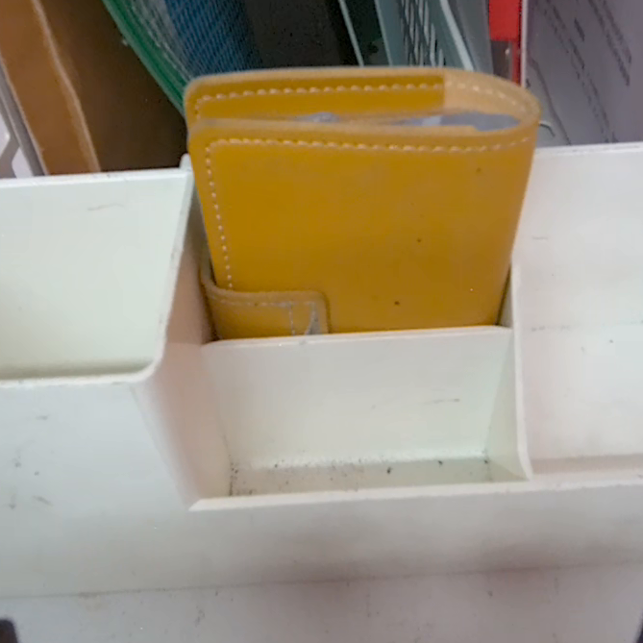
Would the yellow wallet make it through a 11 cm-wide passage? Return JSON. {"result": true}
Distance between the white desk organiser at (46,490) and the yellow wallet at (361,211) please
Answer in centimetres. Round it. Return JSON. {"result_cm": 9}
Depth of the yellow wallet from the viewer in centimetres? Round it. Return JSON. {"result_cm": 14}
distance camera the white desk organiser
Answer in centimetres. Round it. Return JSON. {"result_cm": 14}
